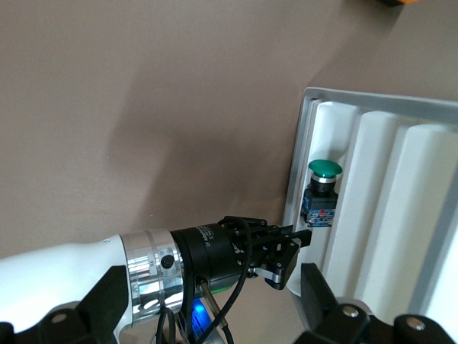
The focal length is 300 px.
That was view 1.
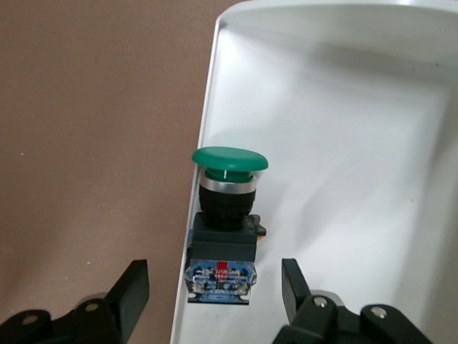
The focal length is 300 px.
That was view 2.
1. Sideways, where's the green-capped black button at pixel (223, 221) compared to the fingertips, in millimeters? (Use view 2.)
6 millimetres to the right
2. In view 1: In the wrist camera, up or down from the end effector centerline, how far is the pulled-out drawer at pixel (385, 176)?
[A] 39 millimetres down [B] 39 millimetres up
B
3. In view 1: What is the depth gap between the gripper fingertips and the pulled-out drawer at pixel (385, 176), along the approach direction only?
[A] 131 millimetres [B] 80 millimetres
B
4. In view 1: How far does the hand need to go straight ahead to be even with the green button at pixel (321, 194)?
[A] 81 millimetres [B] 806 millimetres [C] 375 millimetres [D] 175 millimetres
D
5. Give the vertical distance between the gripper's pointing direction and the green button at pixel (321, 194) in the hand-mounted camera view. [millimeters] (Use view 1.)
3 millimetres up
